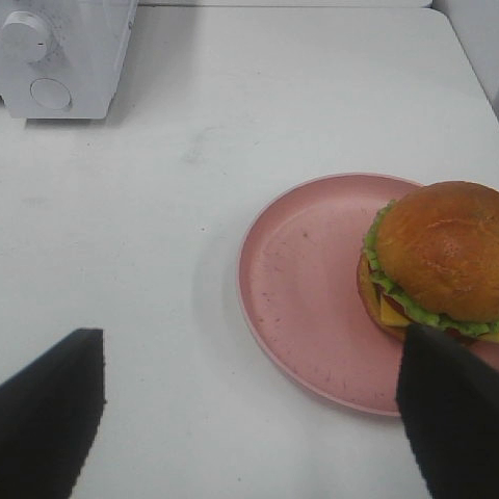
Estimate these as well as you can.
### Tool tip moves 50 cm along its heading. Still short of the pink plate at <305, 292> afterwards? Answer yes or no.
no

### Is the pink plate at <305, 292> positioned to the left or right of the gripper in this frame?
right

